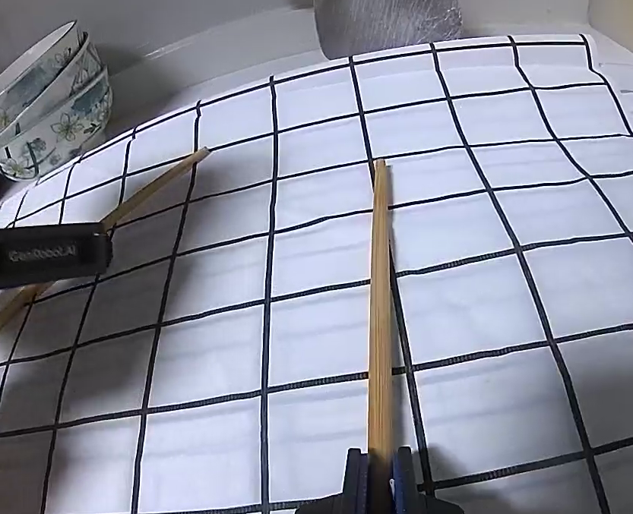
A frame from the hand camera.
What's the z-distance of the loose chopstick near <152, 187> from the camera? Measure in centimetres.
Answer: 25.2 centimetres
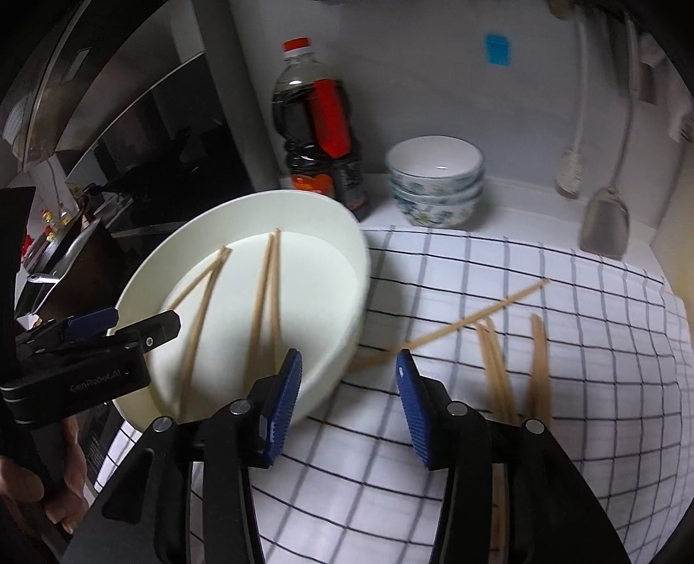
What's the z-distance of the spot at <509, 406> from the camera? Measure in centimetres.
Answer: 17.8 centimetres
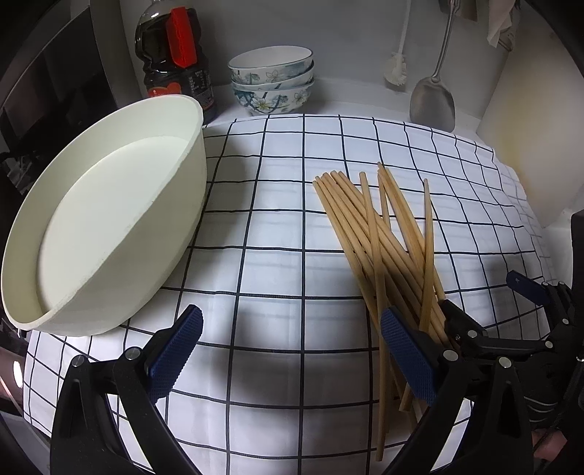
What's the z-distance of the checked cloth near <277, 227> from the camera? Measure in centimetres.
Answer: 18.9 centimetres
